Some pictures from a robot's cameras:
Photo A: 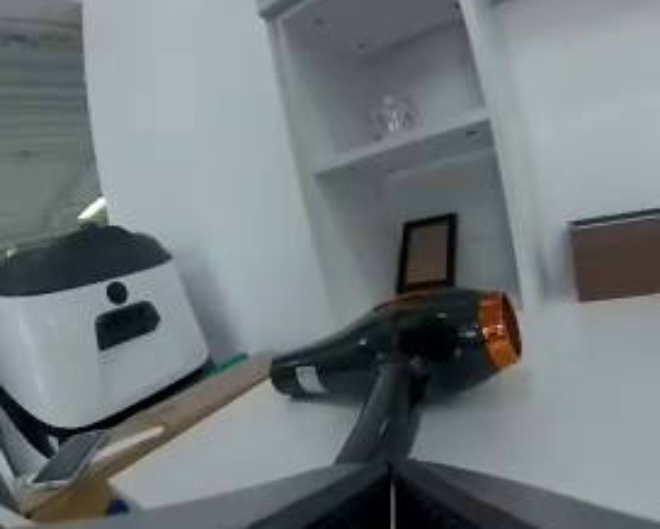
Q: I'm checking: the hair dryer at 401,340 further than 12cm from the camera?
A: yes
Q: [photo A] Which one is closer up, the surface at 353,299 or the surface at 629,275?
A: the surface at 629,275
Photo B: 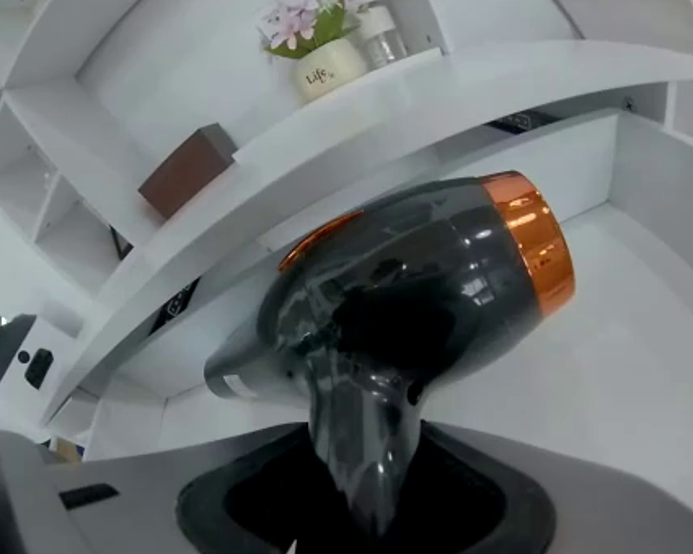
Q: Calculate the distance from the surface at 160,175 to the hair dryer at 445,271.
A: 61.2cm
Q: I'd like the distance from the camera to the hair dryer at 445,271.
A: 7.1cm
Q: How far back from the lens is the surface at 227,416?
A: 19.4cm
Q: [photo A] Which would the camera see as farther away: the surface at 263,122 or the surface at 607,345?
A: the surface at 263,122
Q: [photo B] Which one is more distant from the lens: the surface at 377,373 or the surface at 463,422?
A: the surface at 463,422
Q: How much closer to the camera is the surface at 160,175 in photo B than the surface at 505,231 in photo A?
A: 16.3cm
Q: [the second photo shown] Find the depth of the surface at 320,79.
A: 38.1cm
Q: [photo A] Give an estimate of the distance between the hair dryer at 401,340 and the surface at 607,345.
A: 20.9cm
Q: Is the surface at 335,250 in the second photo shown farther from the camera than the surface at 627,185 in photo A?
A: no
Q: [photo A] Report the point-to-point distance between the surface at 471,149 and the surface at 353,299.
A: 31.7cm
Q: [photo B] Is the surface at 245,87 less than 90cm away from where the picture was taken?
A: yes
